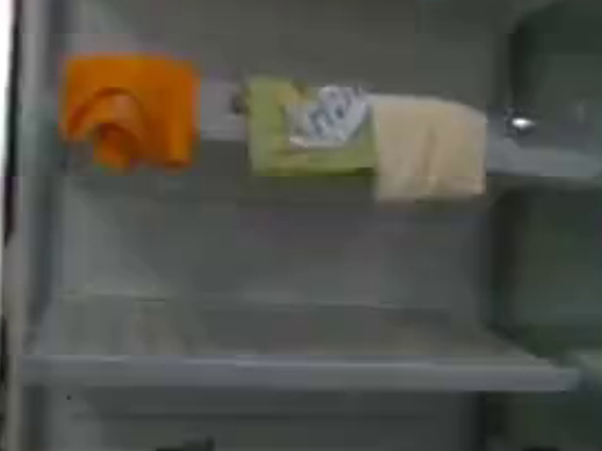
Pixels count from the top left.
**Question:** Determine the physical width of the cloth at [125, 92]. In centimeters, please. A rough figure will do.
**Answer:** 18cm

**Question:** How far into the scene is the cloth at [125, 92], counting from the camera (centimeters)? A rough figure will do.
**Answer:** 100cm

